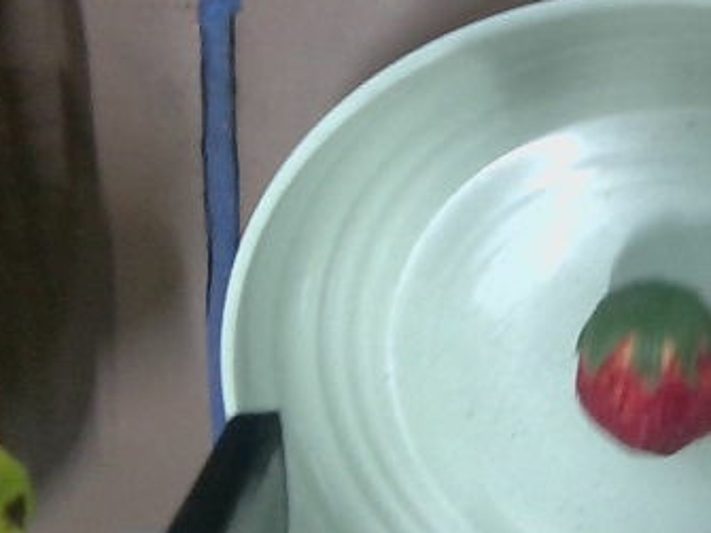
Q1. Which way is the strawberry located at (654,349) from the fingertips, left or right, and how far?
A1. Right by 0.7in

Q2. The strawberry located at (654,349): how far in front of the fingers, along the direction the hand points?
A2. Roughly 1.4in

